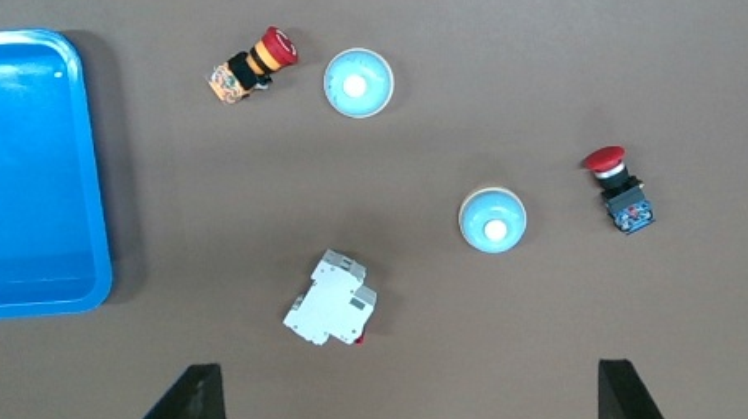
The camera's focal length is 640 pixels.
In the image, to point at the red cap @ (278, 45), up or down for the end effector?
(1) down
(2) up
(2)
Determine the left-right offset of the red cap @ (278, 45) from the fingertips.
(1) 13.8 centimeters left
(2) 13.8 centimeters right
(1)
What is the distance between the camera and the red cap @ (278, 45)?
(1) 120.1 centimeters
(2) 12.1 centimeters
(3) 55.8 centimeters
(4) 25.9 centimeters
(3)
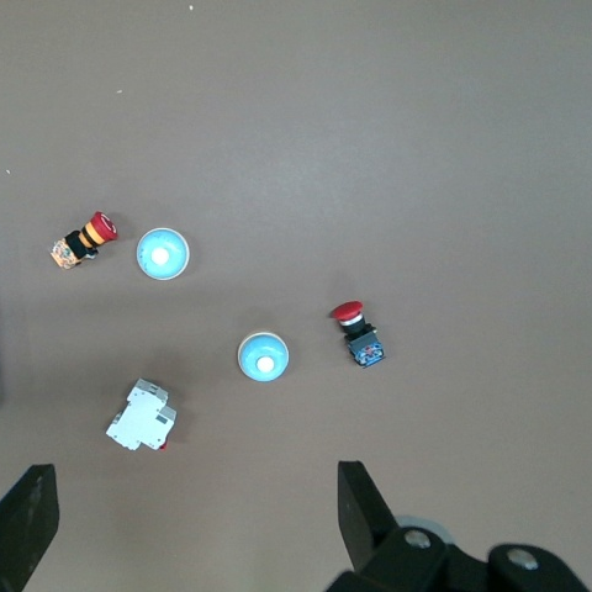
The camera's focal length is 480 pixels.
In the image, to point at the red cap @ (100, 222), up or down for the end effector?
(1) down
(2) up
(2)
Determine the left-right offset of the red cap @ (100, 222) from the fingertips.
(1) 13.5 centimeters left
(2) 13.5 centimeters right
(1)
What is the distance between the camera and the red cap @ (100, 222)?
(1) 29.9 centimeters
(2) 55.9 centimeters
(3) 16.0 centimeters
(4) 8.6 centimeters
(2)
